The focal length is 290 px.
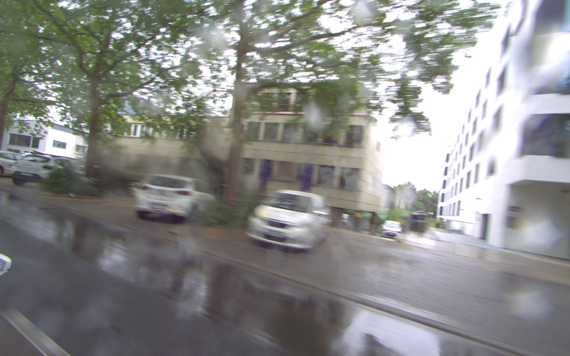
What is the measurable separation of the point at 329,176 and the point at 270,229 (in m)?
17.4

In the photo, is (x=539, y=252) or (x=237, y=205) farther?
(x=539, y=252)

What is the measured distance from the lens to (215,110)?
57.2 ft

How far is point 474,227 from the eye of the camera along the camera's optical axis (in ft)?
88.3

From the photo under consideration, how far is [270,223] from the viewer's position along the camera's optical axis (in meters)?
7.32

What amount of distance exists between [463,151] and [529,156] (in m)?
30.1

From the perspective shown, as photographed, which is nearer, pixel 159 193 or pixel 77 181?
pixel 159 193

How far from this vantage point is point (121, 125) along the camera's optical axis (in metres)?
19.8

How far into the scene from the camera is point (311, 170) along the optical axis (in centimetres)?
1706

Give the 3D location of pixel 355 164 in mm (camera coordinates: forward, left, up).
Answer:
(19745, -4686, 1410)

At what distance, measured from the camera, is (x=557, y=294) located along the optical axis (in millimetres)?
6574

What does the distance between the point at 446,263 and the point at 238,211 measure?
6.42m

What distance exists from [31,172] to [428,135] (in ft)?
58.2

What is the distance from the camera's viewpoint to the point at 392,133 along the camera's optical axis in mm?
14534

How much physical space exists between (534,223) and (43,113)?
117ft

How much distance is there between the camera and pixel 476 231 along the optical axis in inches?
1051

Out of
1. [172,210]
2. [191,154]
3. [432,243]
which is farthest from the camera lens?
[191,154]

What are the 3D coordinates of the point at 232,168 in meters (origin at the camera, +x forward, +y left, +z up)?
(9.56, 1.74, 0.54)

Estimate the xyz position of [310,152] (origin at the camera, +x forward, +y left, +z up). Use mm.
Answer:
(21185, -1763, 2337)

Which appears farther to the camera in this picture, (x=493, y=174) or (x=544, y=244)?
(x=493, y=174)

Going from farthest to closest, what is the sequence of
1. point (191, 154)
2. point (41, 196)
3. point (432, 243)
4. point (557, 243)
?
1. point (191, 154)
2. point (557, 243)
3. point (432, 243)
4. point (41, 196)

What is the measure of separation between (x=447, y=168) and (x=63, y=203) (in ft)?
245

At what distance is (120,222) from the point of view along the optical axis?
8.01 metres
